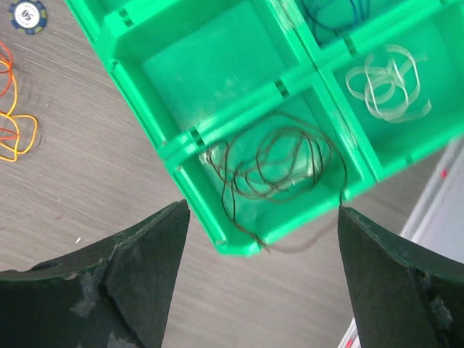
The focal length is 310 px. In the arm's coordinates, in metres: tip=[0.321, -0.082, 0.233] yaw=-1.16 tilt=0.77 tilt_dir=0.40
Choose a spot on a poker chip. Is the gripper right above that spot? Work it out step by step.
Poker chip: at (36, 16)
Where the gripper would land: (263, 168)
Error right in the image ≈ -0.253 m
Error up in the image ≈ 0.169 m
Image right, in the arm's axes = (cos(yaw), sin(yaw)) = (cos(-1.16), sin(-1.16)) = (0.399, -0.917)
Image up, in the arm's axes = (-sin(yaw), cos(yaw)) = (0.917, 0.399)
Move = error right × image right + error up × image up = -0.253 × (0.399, -0.917) + 0.169 × (0.917, 0.399) = (0.054, 0.299) m
New position = tip + move = (0.321, -0.082) + (0.054, 0.299) = (0.375, 0.217) m
Length of the move = √(0.054² + 0.299²) = 0.304 m
Lined up (within 0.02 m)? 0.304 ≥ 0.02, so no
